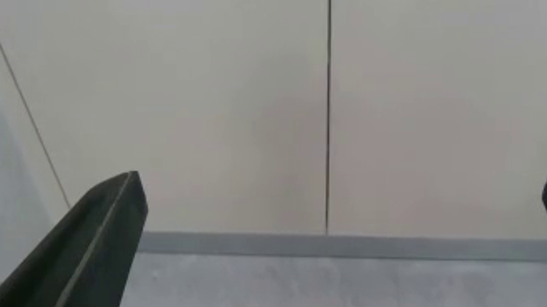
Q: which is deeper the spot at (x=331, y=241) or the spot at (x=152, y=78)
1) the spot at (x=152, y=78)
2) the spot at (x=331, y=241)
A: 2)
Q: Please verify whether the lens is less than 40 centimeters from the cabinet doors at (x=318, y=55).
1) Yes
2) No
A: 2)
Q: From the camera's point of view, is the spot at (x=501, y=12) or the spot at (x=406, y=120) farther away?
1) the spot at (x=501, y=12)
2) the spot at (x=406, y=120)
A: 2)
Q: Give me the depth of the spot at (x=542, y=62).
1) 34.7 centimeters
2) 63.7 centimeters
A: 2)
